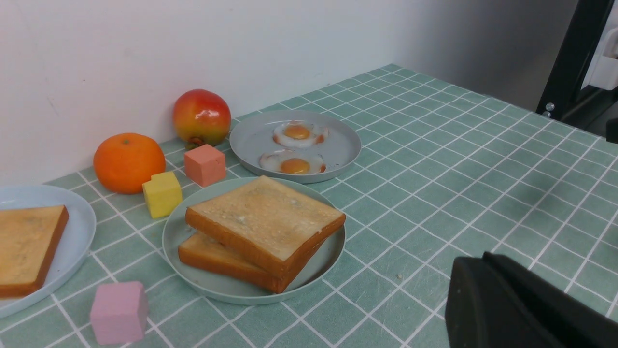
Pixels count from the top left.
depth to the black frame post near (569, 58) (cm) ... 77.2
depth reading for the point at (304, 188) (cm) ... 52.6
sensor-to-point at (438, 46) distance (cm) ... 108.4
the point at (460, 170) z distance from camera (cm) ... 62.1
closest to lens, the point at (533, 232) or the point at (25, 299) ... point at (25, 299)
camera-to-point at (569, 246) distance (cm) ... 48.7
